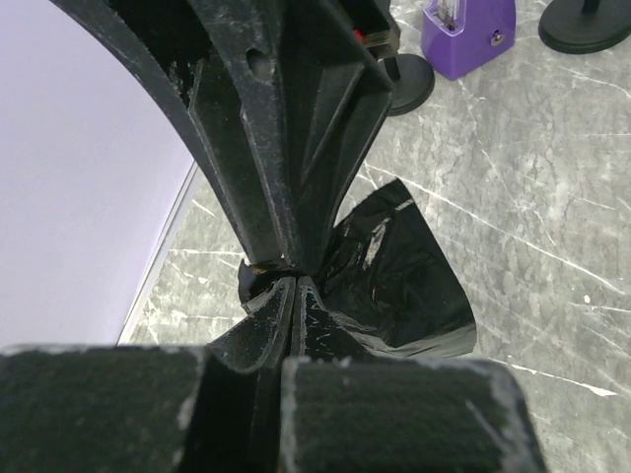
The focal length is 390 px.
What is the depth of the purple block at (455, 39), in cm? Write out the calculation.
True size ≈ 12.5 cm
Edge pixels: (421, 39), (514, 39)
Size in the image = 514 − 421 = 93 px
Depth = focal length × true size ÷ size in the image = 390 × 12.5 ÷ 93 = 52.4 cm
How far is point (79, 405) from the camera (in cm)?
3.1
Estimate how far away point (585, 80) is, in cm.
48.0
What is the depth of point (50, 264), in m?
0.520
